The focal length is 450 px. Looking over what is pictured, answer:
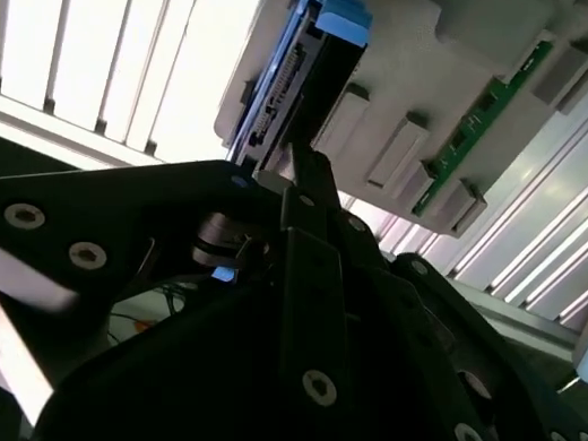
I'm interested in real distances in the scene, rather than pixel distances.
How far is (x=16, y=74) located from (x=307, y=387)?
1.102 feet

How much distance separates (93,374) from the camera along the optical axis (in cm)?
6.0

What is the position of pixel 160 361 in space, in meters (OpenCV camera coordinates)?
(-0.020, 0.021, 0.067)

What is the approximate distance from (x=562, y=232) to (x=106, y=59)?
0.373 m

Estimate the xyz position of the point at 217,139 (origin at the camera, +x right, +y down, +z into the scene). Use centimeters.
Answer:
(-5.7, -6.1, 33.0)

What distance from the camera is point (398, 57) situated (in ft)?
0.935

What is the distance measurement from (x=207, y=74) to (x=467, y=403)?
0.901 ft

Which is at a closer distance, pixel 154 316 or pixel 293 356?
pixel 293 356

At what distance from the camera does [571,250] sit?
382 millimetres

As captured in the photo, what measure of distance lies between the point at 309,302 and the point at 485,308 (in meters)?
0.386

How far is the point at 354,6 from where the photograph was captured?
137 mm

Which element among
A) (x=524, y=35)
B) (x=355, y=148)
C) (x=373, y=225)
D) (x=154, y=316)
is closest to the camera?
(x=524, y=35)

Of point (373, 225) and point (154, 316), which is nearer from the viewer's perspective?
point (373, 225)

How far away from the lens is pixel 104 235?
80 millimetres

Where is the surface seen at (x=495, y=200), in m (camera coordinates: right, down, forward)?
(0.156, -0.016, 0.354)

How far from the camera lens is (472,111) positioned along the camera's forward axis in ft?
0.990

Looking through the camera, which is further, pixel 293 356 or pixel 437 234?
pixel 437 234

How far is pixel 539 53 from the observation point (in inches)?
10.23

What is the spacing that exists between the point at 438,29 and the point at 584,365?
0.373m

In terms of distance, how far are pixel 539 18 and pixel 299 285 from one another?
0.411ft

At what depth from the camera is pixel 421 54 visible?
0.284 m

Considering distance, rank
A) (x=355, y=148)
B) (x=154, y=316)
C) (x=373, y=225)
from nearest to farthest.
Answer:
(x=355, y=148) → (x=373, y=225) → (x=154, y=316)

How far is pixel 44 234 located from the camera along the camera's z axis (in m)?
0.073
